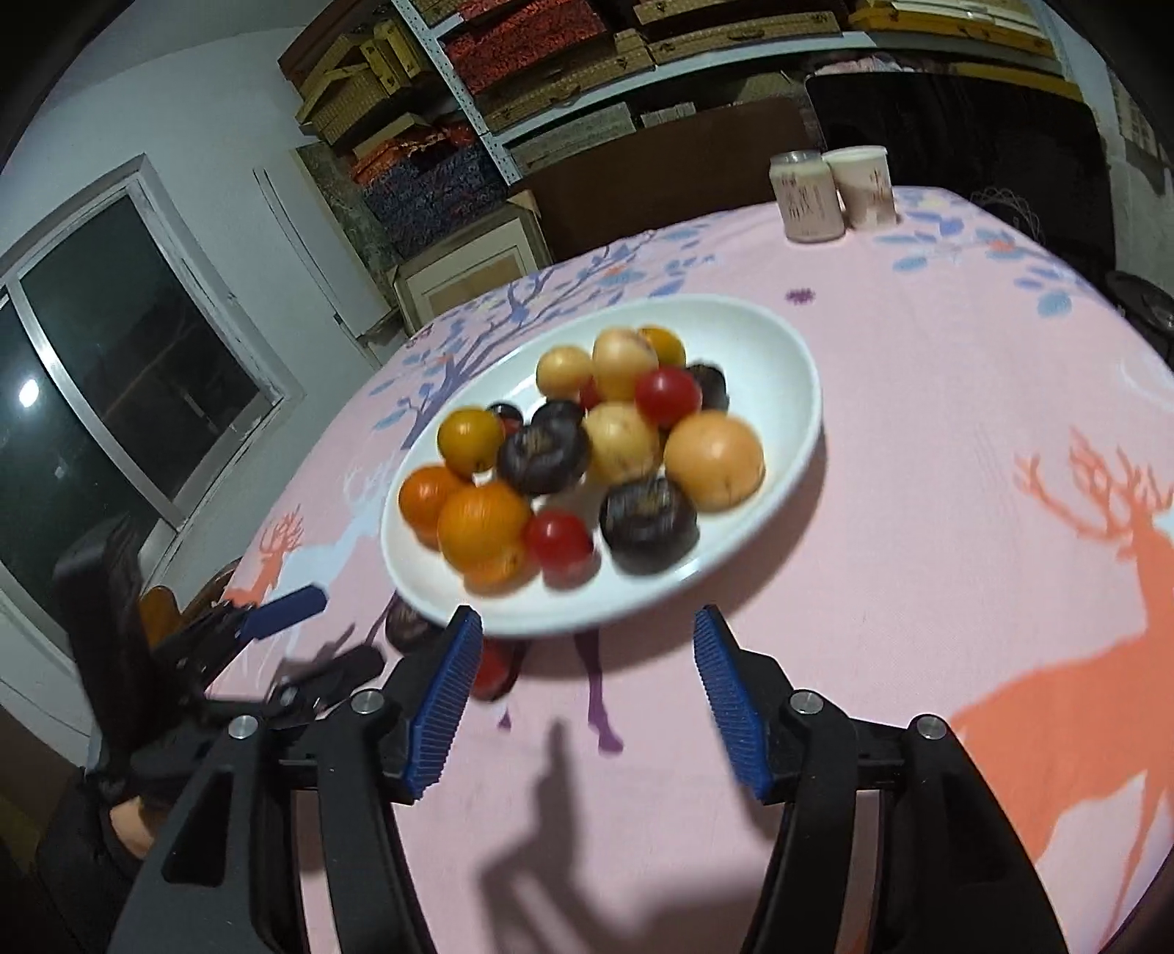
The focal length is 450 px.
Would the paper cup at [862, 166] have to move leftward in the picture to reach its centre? yes
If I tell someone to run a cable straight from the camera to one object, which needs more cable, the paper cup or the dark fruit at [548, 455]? the paper cup
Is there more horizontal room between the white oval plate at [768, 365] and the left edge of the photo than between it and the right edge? yes
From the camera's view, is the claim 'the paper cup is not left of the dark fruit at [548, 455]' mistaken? no
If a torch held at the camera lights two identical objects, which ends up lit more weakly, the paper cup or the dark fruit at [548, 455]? the paper cup
